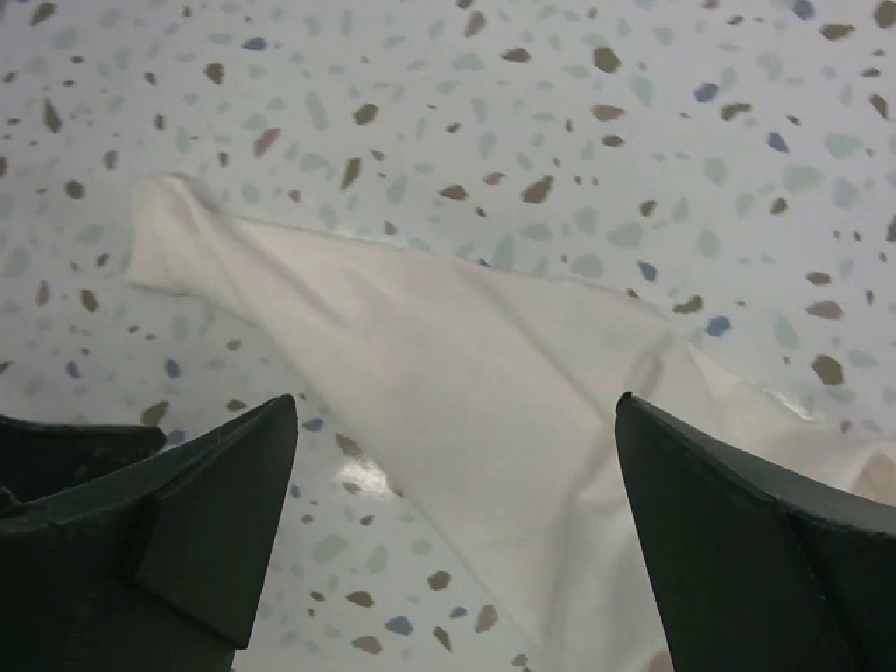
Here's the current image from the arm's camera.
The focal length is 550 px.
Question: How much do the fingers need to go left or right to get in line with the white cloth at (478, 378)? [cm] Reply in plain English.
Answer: To be in line with the white cloth at (478, 378), the fingertips should slide 1.4 centimetres right.

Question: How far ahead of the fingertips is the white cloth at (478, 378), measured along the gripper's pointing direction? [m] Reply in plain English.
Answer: Only counting the approach direction, the white cloth at (478, 378) is forward of the fingertip plane by 0.141 metres.

